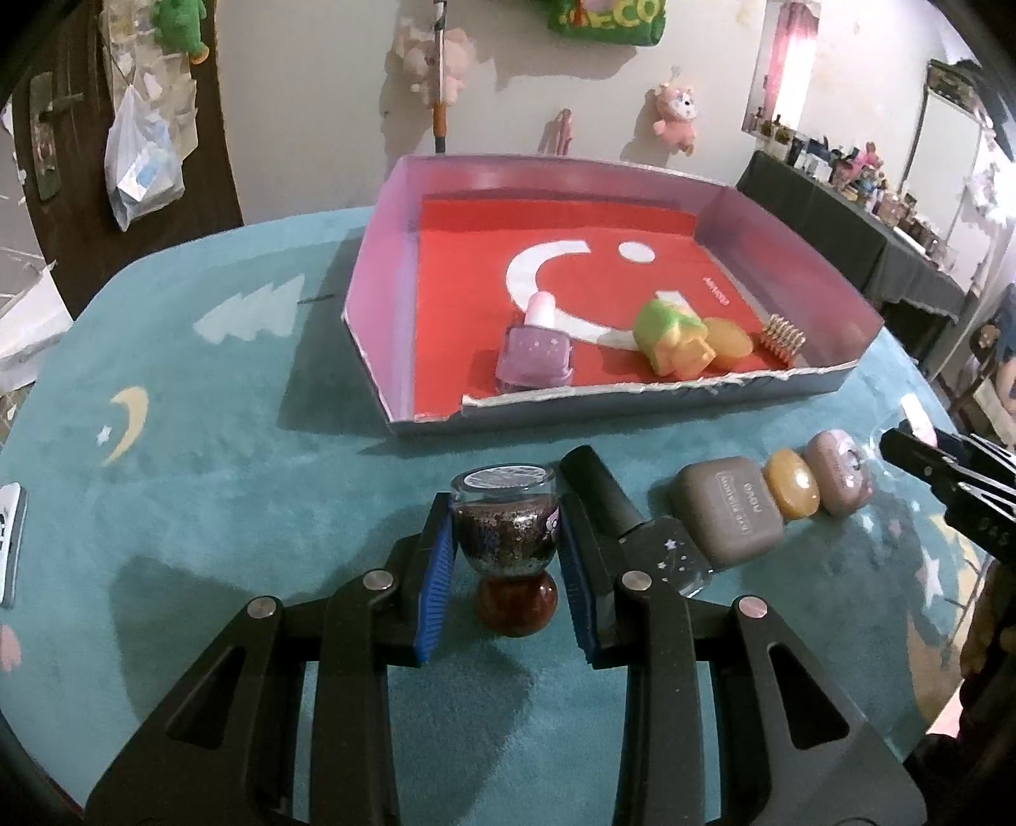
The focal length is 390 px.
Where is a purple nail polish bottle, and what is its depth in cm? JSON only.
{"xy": [534, 359], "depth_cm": 17.5}
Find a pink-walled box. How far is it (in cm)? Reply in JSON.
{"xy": [778, 274], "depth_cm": 26.6}
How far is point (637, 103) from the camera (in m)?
0.920
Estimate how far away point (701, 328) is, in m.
0.186
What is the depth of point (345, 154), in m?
0.947
